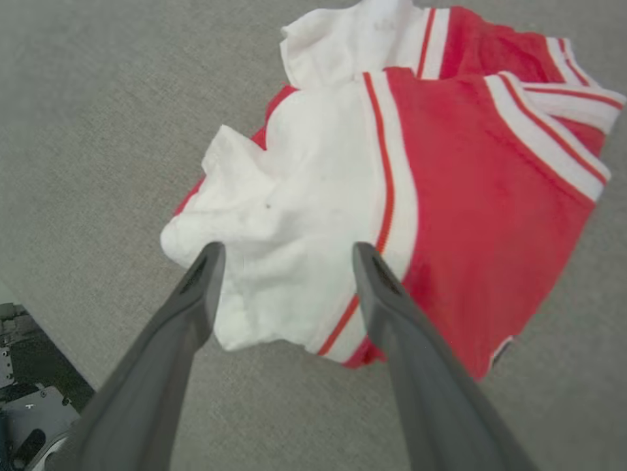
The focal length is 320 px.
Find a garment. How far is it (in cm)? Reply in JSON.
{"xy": [454, 197], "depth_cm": 13.5}
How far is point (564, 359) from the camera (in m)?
0.159
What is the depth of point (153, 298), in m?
0.199
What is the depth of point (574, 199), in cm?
14.7
